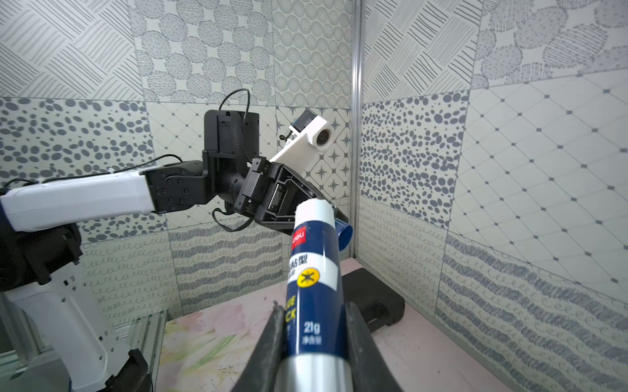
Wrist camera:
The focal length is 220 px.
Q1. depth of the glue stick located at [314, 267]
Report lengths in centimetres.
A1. 9.4 centimetres

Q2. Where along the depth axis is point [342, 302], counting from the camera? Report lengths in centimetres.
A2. 9.0 centimetres

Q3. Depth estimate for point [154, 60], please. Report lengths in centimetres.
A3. 55.7 centimetres

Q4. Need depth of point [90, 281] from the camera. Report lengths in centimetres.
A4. 60.2 centimetres

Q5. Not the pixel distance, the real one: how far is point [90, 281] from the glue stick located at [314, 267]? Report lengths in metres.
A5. 0.816 metres

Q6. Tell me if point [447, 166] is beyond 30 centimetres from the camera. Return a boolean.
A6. True

